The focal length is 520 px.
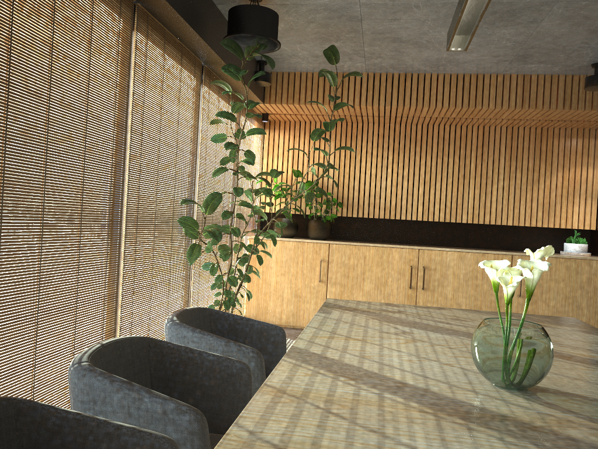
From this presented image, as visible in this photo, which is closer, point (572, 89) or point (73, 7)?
point (73, 7)

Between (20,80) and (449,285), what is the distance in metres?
5.80

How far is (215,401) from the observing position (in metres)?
2.44

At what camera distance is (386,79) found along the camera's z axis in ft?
22.6

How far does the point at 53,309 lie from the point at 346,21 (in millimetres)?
3720

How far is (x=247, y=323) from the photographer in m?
3.35

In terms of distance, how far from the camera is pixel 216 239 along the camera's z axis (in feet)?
15.3

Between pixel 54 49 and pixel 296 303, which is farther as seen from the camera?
pixel 296 303

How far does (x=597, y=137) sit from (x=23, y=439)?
788 centimetres

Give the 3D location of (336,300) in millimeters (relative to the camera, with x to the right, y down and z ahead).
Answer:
(290, 582, 3982)

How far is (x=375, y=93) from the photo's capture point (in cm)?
669

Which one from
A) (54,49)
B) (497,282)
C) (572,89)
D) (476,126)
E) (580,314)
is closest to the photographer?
(497,282)

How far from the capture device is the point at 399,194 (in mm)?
7744

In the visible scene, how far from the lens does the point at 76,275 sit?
327cm

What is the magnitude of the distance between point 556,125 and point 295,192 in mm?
3833

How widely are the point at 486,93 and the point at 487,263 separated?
5.02 m

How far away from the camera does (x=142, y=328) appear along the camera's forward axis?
424cm

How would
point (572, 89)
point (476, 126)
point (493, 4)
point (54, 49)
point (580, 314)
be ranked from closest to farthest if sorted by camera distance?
point (54, 49) < point (493, 4) < point (572, 89) < point (580, 314) < point (476, 126)

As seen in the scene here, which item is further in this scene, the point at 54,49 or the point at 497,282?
the point at 54,49

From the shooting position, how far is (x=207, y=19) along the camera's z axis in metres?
4.63

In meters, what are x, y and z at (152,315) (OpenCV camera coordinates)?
(-1.26, 0.78, 4.43)

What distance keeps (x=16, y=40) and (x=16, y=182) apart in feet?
2.36

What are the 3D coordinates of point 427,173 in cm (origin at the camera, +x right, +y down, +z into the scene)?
(190, -75, 769)
